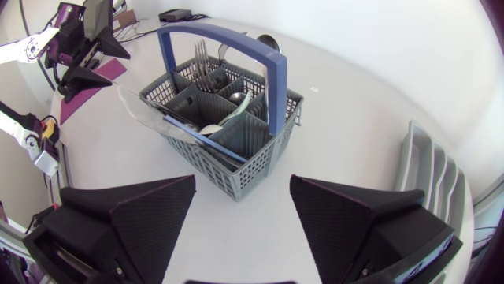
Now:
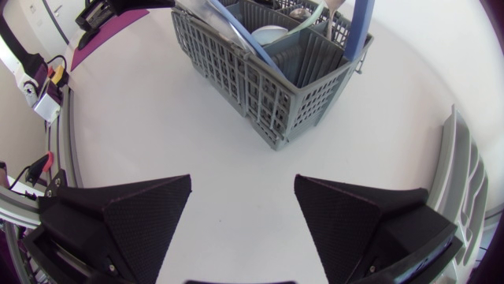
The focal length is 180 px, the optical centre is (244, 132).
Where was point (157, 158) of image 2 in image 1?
hidden
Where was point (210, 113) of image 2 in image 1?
[184, 175]
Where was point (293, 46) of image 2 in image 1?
[235, 125]
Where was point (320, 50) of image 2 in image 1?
[255, 127]
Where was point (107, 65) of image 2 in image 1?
[94, 127]
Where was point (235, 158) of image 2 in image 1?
[206, 210]
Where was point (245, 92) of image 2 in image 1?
[203, 165]
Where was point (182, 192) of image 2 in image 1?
on the gripper
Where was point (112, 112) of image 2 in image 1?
[105, 174]
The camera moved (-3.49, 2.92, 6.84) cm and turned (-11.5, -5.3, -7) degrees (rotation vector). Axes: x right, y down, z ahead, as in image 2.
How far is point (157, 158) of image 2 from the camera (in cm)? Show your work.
Match in image 1: hidden, so can't triangulate
Depth ≈ 21.7 cm
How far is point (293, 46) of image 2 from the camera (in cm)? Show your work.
Match in image 1: (235, 125)
Lens distortion: too large to triangulate
Depth ≈ 15.9 cm
